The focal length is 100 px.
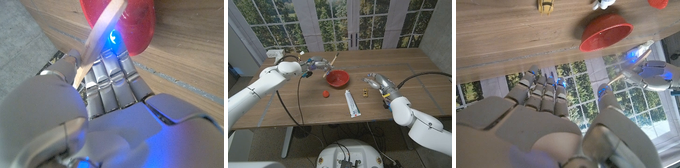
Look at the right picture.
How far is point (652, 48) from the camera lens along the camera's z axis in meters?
0.896

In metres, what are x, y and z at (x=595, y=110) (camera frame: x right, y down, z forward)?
(0.202, 0.180, 0.768)

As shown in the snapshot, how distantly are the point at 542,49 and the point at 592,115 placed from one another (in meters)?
0.554

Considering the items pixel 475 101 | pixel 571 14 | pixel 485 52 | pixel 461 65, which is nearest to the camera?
pixel 571 14

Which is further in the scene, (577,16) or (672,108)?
(672,108)

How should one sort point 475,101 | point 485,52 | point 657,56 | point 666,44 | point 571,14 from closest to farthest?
point 571,14 → point 485,52 → point 475,101 → point 657,56 → point 666,44

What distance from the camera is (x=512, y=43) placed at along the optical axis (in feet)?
1.081

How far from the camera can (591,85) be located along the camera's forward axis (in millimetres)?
782

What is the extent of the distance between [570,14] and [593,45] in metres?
0.169

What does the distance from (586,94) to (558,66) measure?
27.6cm

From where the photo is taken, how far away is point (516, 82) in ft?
2.239

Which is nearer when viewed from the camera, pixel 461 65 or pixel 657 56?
pixel 461 65

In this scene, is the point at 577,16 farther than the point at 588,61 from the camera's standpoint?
No

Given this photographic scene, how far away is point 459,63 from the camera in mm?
363

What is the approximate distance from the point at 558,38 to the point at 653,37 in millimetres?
643

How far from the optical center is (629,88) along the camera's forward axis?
0.835 m

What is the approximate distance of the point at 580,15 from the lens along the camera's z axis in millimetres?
287

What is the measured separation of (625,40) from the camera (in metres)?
0.580

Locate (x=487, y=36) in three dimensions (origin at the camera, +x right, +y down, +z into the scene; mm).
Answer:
(-211, -114, 267)

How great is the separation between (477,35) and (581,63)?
2.043 feet

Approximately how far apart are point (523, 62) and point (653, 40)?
33.82 inches

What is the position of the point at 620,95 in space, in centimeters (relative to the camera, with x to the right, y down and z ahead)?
(40.0, 8.3, 81.5)

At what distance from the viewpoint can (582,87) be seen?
2.521 feet
